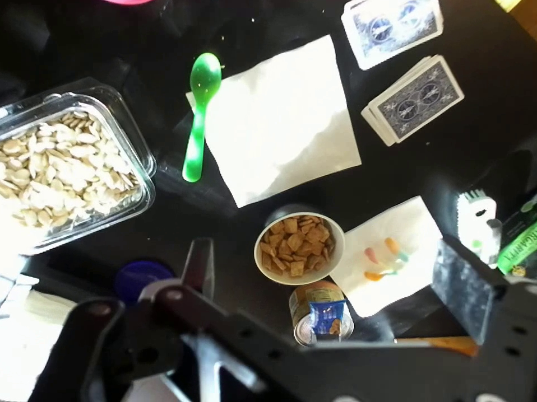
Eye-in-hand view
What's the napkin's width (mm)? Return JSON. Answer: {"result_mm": 167}
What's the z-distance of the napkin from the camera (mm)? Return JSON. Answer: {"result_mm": 482}
